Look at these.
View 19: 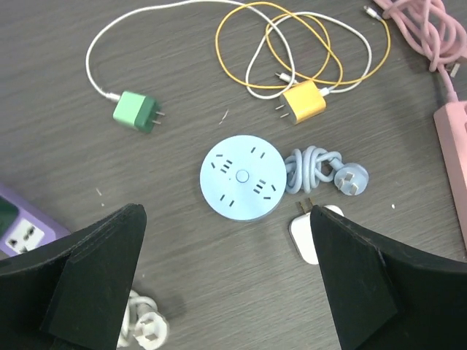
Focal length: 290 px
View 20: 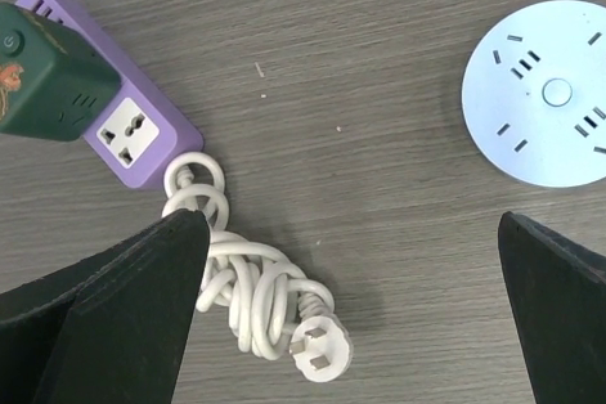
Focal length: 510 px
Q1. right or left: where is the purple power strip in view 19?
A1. left

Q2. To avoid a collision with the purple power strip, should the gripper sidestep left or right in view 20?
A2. right

